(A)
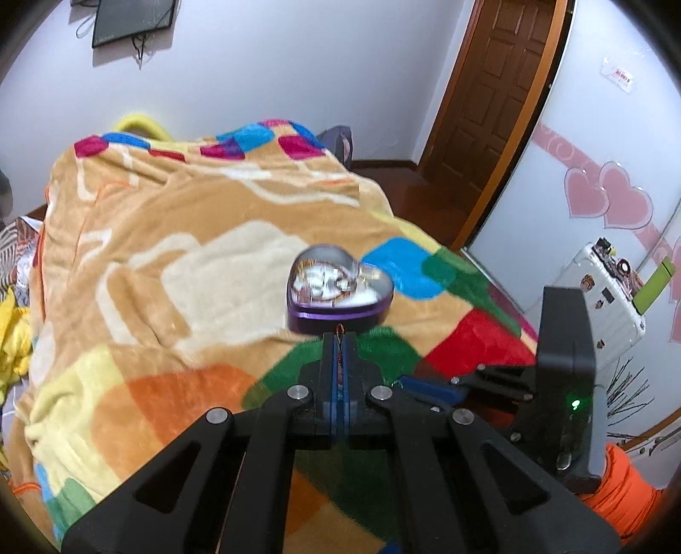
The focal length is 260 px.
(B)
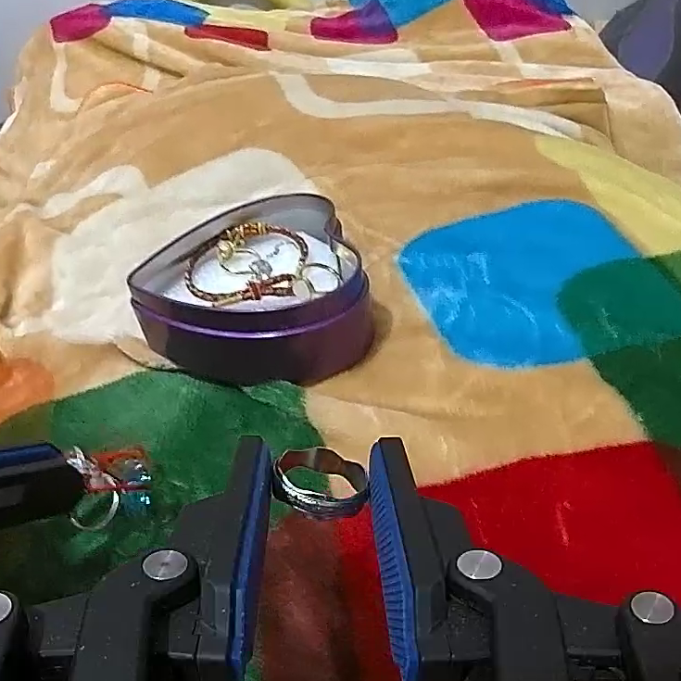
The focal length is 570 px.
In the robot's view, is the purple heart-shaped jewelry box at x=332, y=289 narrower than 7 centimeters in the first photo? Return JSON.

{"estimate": false}

